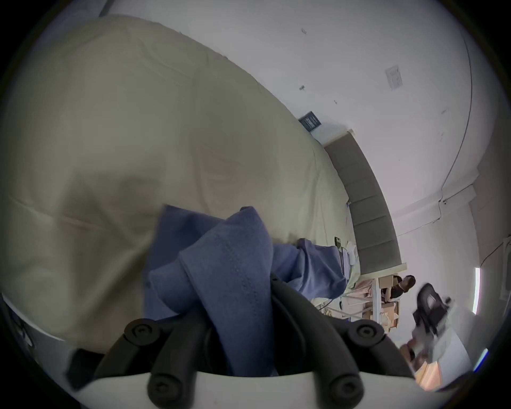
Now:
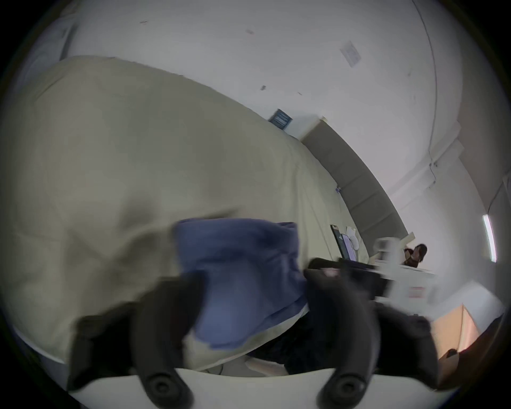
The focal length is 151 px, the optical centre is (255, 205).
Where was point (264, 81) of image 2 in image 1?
[303, 79]
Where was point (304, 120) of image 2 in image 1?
[332, 128]
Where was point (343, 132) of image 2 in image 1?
[367, 149]
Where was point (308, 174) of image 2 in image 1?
[325, 183]
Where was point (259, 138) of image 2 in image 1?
[288, 136]
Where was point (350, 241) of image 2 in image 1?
[348, 255]
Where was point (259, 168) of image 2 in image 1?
[284, 168]
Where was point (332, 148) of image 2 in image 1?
[353, 163]
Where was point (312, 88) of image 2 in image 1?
[348, 98]
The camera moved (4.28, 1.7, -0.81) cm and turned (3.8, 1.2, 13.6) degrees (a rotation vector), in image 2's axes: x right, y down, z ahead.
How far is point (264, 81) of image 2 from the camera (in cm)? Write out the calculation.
Same point in image 1: (303, 79)
Lens distortion: too large to triangulate
Estimated depth: about 85.9 cm
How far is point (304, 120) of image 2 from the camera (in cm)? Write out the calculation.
Same point in image 1: (332, 128)
Lens distortion: too large to triangulate
Estimated depth: about 121.8 cm
